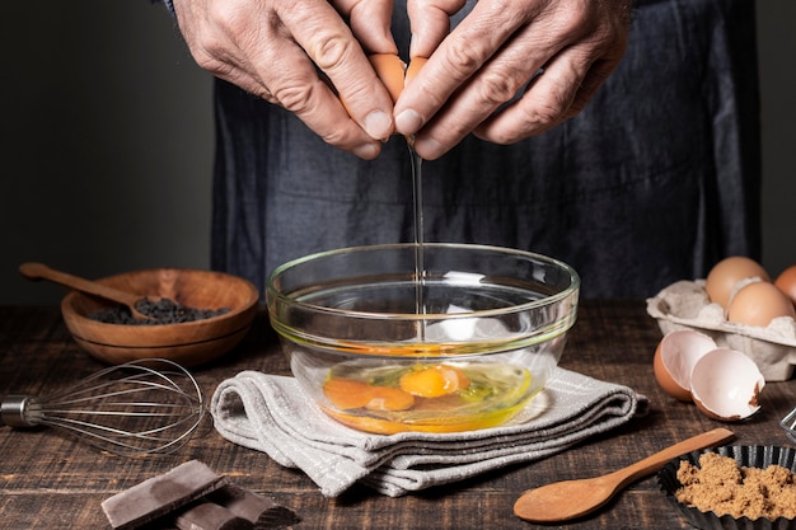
- Which is at a greater distance from the camera, the wooden spoon @ column 605, row 484 or the wooden bowl @ column 165, row 334?
= wooden bowl
- If I drew a straight line from point column 253, row 183 to the wooden bowl @ column 165, row 334, how long would it be, in centimeters? Leave out the unit.
= 36.8
- What's the camera's distance to the cracked egg shell @ column 726, row 385, in centimeters? Leave out the unit.
= 111.2
- Is the folded kitchen towel nearer the camera than point column 644, row 380, or is it the reverse?
= folded kitchen towel
- Please tell me the depth of the glass mixing bowl @ column 422, row 333 as seen from the camera. I need it in centimeters. Leave out the unit.
= 102.5
- Which of point column 253, row 183 and point column 314, row 8 is at the greater distance from the camera?
= point column 253, row 183
- the depth at point column 684, row 76, in centimeters? Leave out the unit.
= 144.0
- Next, the distance between the cracked egg shell @ column 726, row 385 and the folded kitchen towel @ column 410, row 453. I need it in centimeters. Leave out the unit.
= 22.4
